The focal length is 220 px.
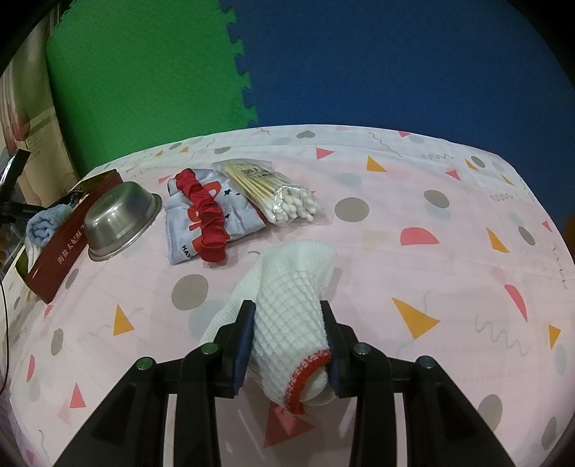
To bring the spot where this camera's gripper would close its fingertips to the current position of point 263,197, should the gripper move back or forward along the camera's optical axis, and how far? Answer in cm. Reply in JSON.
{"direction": "forward", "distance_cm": 4.5}

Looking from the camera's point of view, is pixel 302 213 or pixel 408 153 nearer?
pixel 302 213

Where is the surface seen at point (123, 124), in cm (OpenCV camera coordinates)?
(-45.1, -35.0, 42.5)

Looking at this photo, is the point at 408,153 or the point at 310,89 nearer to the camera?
the point at 408,153

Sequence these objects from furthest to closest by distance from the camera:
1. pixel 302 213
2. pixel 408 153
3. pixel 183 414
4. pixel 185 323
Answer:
1. pixel 408 153
2. pixel 302 213
3. pixel 185 323
4. pixel 183 414

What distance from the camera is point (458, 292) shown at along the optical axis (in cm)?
12.1

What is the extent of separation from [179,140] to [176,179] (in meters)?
0.333

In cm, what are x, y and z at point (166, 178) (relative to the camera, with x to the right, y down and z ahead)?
(-18.3, -10.9, 29.9)

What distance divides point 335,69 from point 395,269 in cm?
35.1

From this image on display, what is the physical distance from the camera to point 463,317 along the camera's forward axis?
0.108 m

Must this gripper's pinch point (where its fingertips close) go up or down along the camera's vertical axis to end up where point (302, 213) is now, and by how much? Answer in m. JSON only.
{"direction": "up", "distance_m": 0.064}

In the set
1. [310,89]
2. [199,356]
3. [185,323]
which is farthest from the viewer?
[310,89]

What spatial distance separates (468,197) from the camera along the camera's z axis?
19.0 centimetres

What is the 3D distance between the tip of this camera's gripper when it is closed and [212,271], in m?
0.069

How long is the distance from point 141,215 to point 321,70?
36.3 centimetres

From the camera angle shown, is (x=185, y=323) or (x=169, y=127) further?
(x=169, y=127)

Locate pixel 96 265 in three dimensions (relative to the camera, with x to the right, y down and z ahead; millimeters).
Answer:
(-220, 20, 190)

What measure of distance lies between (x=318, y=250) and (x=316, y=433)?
10.7 centimetres

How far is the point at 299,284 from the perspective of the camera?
0.105 meters

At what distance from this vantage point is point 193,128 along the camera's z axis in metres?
0.417

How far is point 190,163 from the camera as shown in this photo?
1.053 ft

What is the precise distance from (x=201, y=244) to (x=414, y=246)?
0.167 meters

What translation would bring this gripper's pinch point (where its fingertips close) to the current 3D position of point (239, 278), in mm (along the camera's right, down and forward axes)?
(-33, -14, 28)

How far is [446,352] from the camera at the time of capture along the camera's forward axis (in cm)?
9.7

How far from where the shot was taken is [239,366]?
0.243ft

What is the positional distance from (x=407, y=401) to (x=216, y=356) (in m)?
0.074

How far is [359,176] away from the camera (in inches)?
9.03
